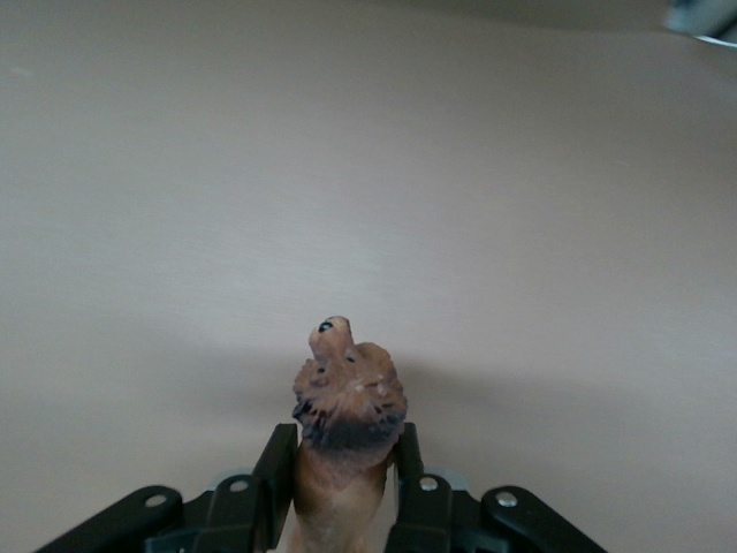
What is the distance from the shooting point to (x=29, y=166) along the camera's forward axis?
0.239 meters

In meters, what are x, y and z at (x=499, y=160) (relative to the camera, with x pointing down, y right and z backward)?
(-0.068, 0.071, -0.249)

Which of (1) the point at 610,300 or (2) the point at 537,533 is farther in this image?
(1) the point at 610,300

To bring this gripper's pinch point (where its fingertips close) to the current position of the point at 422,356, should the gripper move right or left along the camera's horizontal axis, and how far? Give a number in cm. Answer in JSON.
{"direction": "right", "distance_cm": 3.7}

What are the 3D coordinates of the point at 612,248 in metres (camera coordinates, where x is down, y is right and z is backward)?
(-0.018, 0.133, -0.246)

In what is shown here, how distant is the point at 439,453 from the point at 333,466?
126 millimetres

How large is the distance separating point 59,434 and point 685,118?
0.383 meters

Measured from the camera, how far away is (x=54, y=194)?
0.238m

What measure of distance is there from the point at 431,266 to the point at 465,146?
0.232 ft

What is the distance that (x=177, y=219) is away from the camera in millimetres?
240

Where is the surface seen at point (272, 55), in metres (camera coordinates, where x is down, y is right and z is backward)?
(-0.127, -0.056, -0.250)

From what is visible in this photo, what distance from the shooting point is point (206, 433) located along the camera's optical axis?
0.230m

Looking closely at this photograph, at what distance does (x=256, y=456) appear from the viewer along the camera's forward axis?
0.754 ft

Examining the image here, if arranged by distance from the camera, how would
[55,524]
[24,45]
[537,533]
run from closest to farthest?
[537,533] < [55,524] < [24,45]

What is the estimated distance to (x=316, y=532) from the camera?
5.30 inches

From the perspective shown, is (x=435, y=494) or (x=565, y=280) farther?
(x=565, y=280)

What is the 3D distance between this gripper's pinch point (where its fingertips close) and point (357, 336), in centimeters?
8.0

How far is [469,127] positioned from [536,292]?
0.099 meters

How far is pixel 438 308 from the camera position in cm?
24.0

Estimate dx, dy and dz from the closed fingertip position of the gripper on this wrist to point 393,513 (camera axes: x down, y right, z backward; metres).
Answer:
(0.042, 0.020, -0.036)

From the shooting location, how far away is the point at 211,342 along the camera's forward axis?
0.234 m

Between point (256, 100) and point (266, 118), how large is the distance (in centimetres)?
1.2

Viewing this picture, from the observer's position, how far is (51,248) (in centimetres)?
23.6

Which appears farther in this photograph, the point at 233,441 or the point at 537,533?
the point at 233,441

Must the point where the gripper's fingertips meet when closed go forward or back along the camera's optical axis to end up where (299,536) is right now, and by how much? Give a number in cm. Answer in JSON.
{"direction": "back", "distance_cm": 2.2}

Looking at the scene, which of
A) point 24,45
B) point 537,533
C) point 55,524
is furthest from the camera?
point 24,45
